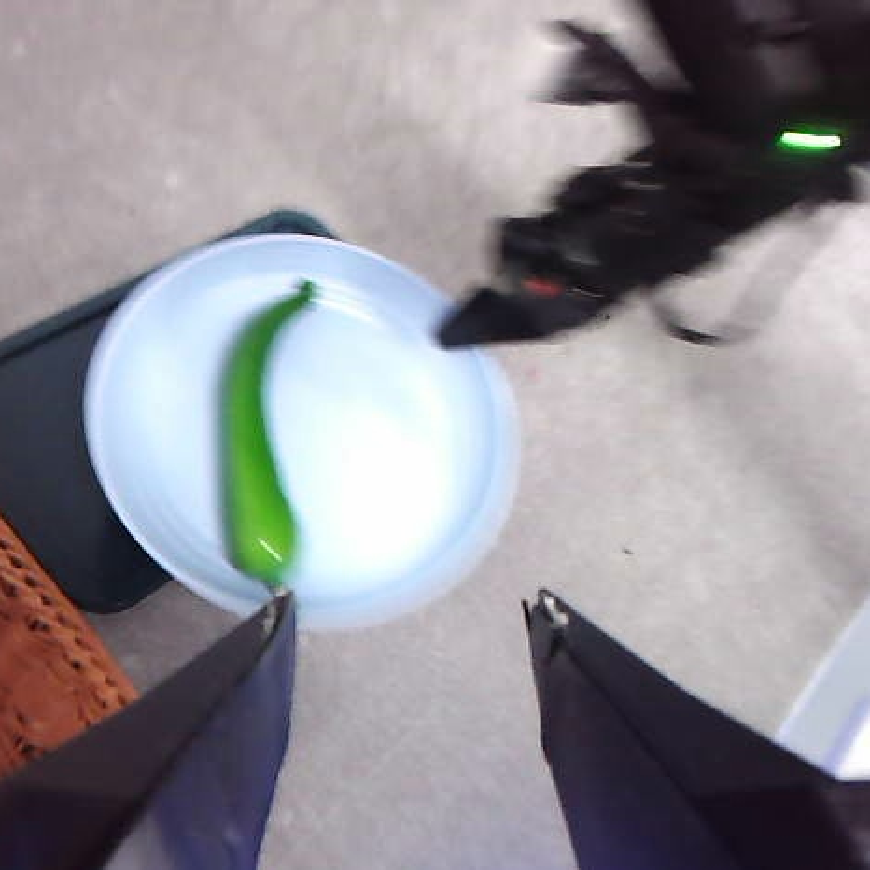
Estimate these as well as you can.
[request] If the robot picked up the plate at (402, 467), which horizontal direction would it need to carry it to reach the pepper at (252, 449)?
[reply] left
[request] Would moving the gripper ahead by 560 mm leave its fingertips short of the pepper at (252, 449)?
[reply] no
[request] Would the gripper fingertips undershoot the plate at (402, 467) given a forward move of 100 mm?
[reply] yes
